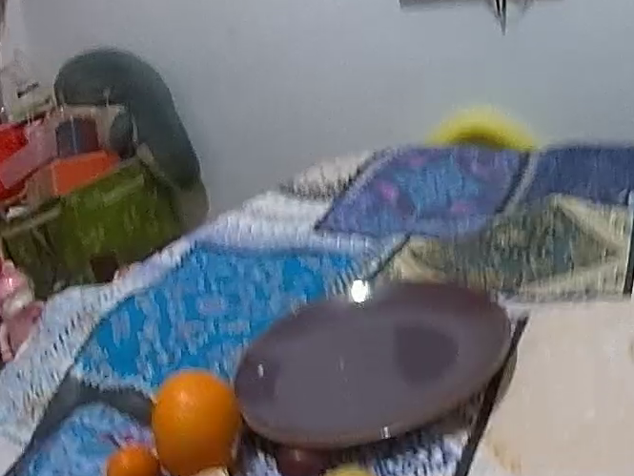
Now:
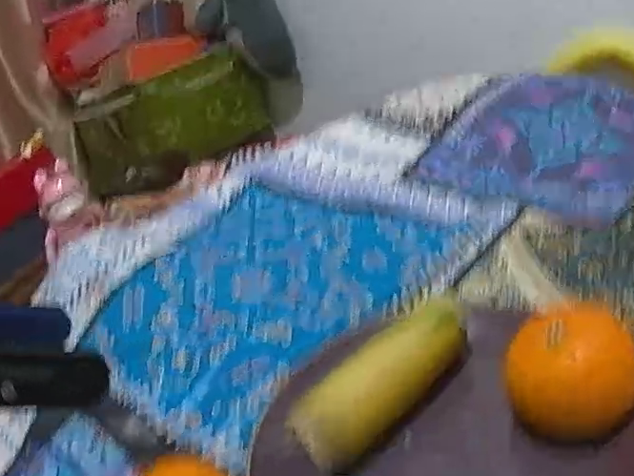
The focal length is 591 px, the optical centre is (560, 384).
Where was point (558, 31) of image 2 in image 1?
[428, 118]
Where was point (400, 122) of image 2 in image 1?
[309, 192]
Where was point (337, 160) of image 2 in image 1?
[262, 223]
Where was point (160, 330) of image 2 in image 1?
[145, 339]
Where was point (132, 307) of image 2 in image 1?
[119, 328]
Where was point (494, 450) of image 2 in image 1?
[402, 360]
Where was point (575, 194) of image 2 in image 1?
[447, 224]
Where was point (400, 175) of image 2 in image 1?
[313, 227]
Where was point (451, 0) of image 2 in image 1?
[333, 100]
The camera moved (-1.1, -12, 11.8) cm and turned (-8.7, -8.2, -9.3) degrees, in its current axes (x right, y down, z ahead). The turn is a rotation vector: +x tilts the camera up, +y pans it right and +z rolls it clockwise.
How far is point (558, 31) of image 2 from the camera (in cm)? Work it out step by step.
In image 1: (428, 118)
Lens distortion: too large to triangulate
Depth by eye ≈ 117.1 cm
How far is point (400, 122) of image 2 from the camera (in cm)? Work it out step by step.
In image 1: (309, 192)
Lens distortion: too large to triangulate
Depth by eye ≈ 52.7 cm
